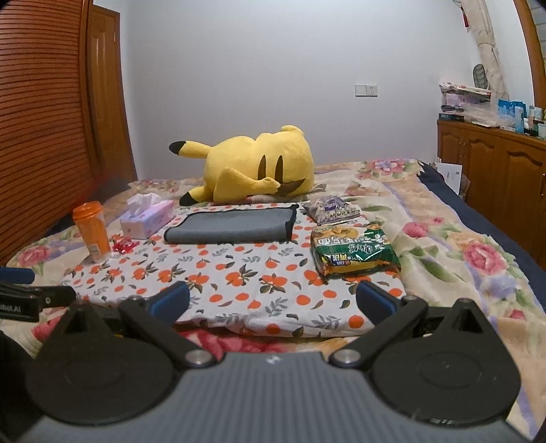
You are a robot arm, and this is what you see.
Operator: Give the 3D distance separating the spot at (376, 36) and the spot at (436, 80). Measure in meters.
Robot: 0.58 m
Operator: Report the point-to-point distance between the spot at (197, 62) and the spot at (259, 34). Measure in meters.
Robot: 0.53 m
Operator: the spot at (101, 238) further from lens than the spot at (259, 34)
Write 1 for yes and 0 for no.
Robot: 0
